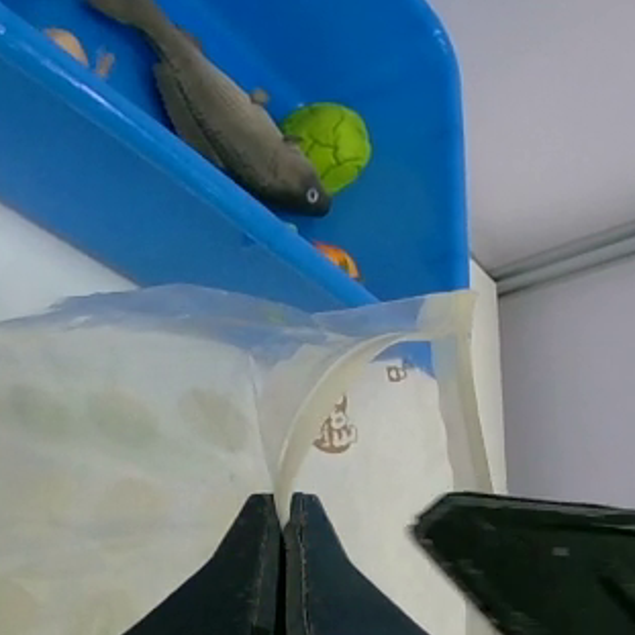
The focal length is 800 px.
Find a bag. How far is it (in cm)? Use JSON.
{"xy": [105, 431], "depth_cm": 37.3}
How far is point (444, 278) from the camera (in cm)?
53.9
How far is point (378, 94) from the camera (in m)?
0.635
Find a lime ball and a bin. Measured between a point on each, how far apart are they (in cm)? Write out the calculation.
Lime ball: at (327, 139), depth ≈ 57.6 cm
Bin: at (23, 117), depth ≈ 33.1 cm
Gap in the image plane ≈ 16.0 cm
Depth gap = 57.6 − 33.1 = 24.5 cm
Distance = √(gap in the image plane² + depth gap²) = √(16.0² + 24.5²) = 29.3 cm
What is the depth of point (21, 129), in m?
0.340
